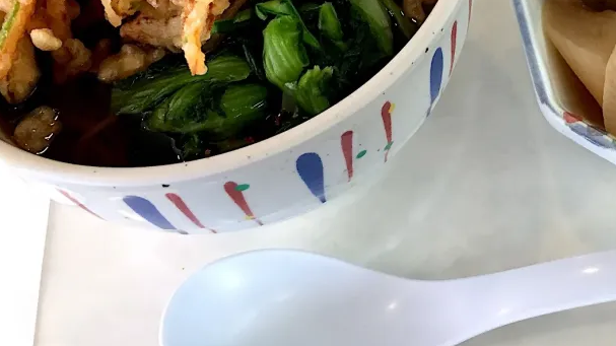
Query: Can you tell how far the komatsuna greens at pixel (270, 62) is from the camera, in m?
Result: 0.271 m
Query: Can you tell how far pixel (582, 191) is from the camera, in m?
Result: 0.312 m
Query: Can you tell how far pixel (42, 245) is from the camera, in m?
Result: 0.311 m
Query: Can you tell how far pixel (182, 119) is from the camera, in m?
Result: 0.275 m
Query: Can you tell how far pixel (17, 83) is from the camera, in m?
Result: 0.280 m
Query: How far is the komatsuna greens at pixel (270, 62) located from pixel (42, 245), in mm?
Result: 93 mm
